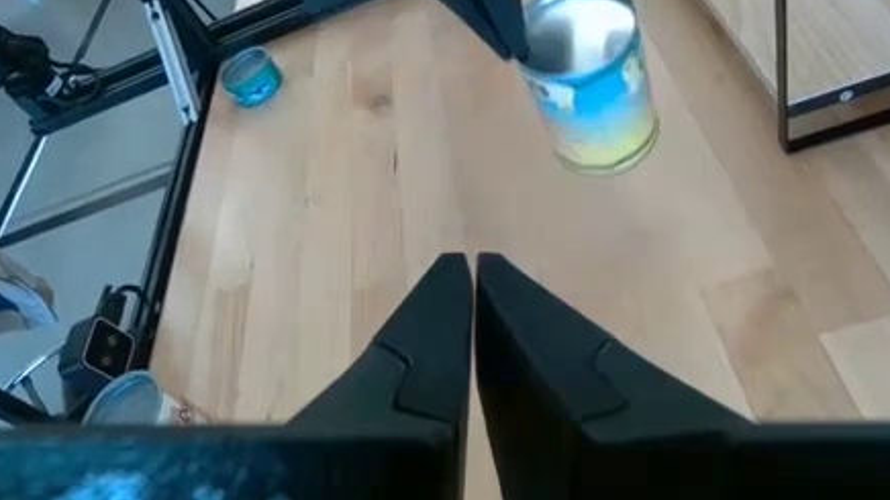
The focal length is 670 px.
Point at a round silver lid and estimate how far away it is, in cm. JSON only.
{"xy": [578, 17], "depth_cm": 35.8}
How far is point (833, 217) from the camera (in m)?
0.396
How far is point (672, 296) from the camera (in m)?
0.405
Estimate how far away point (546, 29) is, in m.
0.365
